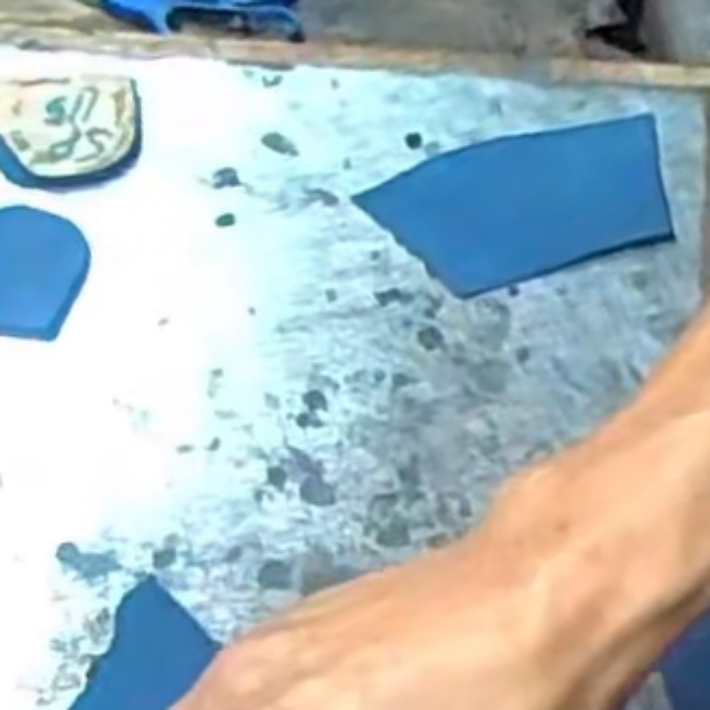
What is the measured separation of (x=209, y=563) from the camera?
0.431m

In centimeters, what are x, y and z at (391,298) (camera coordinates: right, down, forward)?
(1.3, -2.1, 49.4)

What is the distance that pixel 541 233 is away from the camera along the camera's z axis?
0.508 meters

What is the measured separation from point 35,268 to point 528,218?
0.607ft

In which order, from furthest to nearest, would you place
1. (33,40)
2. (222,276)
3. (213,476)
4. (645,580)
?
(33,40) → (222,276) → (213,476) → (645,580)

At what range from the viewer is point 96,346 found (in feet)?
1.573

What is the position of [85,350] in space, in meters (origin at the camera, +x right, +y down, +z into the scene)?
(-0.097, -0.002, 0.479)

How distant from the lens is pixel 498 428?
46.3 centimetres

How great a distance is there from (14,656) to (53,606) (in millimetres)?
20

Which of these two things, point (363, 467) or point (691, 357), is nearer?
point (691, 357)

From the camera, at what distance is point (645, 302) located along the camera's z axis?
0.494 metres

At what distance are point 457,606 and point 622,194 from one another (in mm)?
246

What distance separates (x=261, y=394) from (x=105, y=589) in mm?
89

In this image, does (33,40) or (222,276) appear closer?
(222,276)

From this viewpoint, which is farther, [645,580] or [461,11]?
[461,11]

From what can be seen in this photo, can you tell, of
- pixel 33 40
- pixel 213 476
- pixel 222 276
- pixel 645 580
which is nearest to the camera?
pixel 645 580

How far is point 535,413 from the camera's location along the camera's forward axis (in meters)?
0.467

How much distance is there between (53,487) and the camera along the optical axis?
446mm

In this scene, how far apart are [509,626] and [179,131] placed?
0.293 metres

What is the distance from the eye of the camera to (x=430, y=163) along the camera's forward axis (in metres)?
0.523

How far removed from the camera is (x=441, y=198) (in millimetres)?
517

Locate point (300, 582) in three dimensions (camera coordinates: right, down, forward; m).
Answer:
(-0.017, 0.072, 0.429)

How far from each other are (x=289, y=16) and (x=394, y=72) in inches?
3.30
